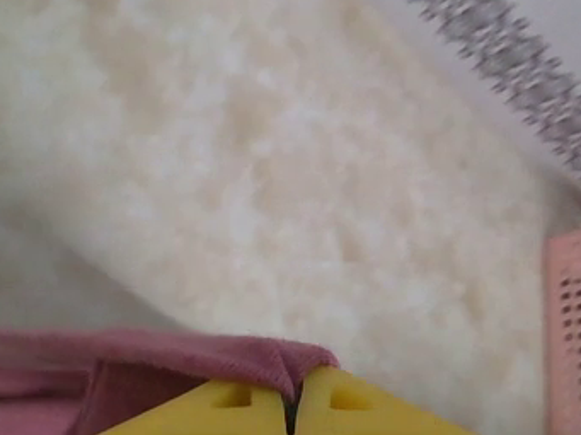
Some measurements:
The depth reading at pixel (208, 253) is 42.1 cm.
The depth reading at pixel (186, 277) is 40.5 cm.
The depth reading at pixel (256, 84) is 48.9 cm.
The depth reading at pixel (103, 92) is 39.6 cm.
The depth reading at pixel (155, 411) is 8.0 cm.
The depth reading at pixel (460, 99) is 69.7 cm.
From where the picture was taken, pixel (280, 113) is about 49.8 cm away.
